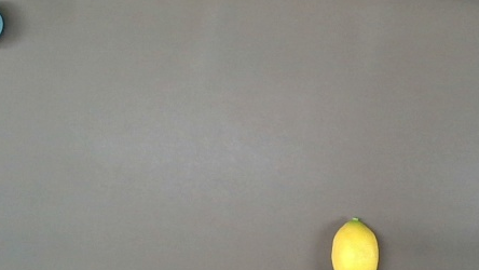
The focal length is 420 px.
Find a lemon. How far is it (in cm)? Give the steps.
Pixel: (356, 247)
Edges: (332, 252), (378, 252)
Span in the image = 378 − 332 = 46 px
Actual span ≈ 6.0 cm
Distance from the camera = focal length × actual span / span in the image = 420 × 6.0 / 46 = 54.8 cm
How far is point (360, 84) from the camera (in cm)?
61.4
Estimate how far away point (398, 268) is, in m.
0.60
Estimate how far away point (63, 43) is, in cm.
65.6
